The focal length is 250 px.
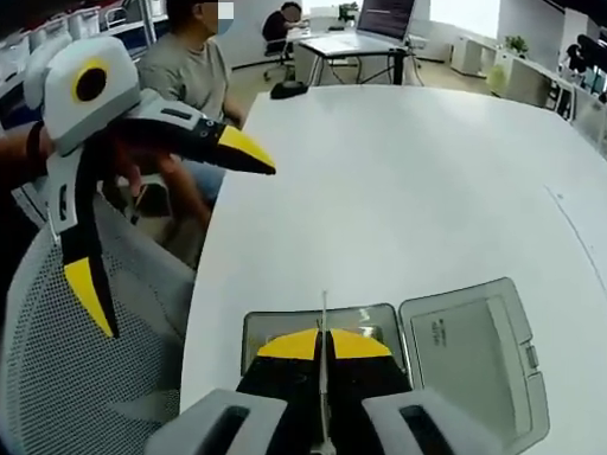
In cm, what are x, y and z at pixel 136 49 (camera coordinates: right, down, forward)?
(-146.7, -150.6, 137.0)

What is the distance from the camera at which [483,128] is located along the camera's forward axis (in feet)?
1.417

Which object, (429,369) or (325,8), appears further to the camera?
(325,8)

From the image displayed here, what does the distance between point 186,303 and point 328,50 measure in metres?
0.683

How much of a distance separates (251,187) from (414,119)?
37.0cm

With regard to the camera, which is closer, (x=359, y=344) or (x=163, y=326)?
(x=359, y=344)

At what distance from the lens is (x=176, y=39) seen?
560 mm

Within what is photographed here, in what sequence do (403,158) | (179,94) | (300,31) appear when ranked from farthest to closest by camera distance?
1. (300,31)
2. (179,94)
3. (403,158)

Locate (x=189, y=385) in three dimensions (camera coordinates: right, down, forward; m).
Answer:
(-0.110, 0.150, 0.184)

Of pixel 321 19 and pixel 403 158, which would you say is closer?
pixel 403 158

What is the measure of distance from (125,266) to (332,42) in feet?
2.755

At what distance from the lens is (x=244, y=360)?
164 millimetres

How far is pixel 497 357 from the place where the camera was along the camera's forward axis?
0.136 metres

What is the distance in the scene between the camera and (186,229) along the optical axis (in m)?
1.101

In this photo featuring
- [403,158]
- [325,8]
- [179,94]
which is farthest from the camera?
[325,8]

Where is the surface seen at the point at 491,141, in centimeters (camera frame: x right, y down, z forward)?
(39.6, -17.9, 39.5)

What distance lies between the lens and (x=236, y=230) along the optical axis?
0.995 feet

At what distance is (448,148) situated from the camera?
38.1 centimetres

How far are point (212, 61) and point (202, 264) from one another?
2.861ft

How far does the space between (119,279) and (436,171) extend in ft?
1.425

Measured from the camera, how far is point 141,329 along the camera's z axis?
19.6 centimetres

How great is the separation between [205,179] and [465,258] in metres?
0.696

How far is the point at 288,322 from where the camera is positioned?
0.181 m
